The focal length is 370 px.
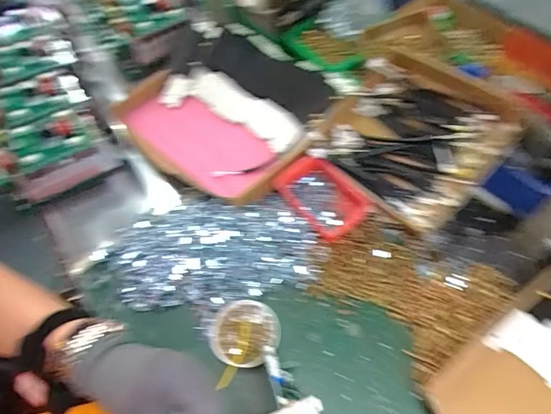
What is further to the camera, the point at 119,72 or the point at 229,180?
the point at 119,72

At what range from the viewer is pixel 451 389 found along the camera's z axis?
0.53 metres

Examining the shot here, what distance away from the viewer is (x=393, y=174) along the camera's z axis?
0.70 meters

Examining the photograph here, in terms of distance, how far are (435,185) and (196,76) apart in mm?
645

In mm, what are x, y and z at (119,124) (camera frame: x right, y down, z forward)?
(-363, -192, 869)

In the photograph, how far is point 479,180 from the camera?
631 mm

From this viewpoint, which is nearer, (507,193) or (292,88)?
(507,193)

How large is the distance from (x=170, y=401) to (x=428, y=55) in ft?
2.79

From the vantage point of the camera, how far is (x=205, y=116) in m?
0.91

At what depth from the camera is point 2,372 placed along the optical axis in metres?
0.59

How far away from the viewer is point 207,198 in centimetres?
72.5

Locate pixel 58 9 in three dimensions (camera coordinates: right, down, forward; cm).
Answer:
(-59.9, -54.5, 103.2)

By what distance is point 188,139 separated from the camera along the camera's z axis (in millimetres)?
867

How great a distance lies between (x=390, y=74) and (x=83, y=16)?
81.9cm

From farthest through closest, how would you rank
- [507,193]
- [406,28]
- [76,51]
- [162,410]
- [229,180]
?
[76,51] > [406,28] > [229,180] > [507,193] > [162,410]

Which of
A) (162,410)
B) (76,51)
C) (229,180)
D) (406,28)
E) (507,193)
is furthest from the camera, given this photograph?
(76,51)

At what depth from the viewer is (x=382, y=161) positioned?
0.71 metres

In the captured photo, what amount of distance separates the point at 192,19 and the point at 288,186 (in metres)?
0.63

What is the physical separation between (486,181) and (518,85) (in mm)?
214

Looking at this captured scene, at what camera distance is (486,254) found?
63.8 centimetres

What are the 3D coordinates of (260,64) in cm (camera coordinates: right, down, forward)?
(-3.8, -37.3, 98.3)

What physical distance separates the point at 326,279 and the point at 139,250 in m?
0.33
